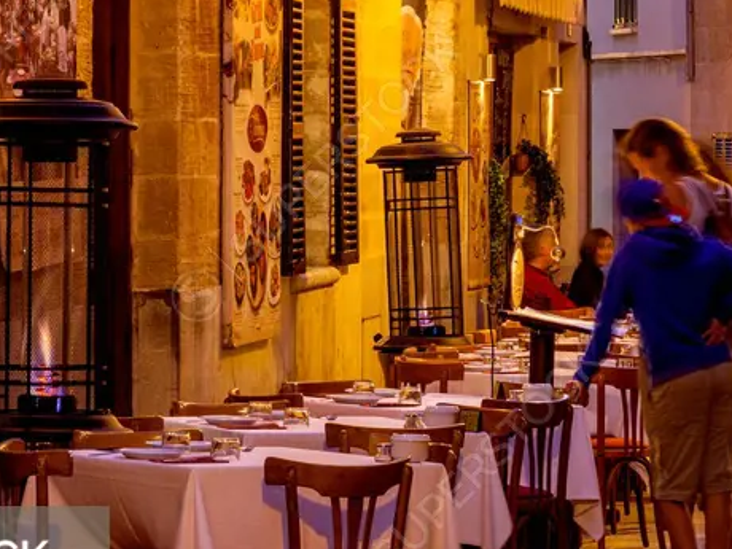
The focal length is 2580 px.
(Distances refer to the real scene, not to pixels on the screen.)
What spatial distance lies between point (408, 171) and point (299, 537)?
27.3 feet

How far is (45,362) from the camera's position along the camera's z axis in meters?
9.80

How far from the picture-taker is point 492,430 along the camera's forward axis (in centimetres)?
975

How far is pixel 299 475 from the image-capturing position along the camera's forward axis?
798 cm

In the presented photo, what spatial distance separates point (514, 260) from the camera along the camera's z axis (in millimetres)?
22627

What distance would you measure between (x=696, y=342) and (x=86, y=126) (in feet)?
8.43

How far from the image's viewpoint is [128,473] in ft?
27.5

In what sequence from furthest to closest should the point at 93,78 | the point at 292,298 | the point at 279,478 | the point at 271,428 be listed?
the point at 292,298, the point at 93,78, the point at 271,428, the point at 279,478

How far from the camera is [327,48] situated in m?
15.8

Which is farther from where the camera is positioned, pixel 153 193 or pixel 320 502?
pixel 153 193

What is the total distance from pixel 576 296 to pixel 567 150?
9.10 m

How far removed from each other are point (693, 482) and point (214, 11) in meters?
4.16

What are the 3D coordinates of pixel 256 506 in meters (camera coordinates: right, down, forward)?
(-0.35, 0.74, 8.29)

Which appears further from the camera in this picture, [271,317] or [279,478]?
[271,317]

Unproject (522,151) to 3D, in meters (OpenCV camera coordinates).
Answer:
(1.52, -1.19, 24.91)

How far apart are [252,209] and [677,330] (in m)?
4.36

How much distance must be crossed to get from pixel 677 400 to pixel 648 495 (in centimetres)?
467

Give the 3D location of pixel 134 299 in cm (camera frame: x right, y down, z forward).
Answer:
(-113, 12, 1262)

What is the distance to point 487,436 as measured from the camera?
9.46 m

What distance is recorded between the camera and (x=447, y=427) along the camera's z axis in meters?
9.46

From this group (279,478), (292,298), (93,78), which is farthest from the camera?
(292,298)

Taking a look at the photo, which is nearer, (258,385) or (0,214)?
(0,214)

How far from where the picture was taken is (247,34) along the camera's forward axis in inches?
547
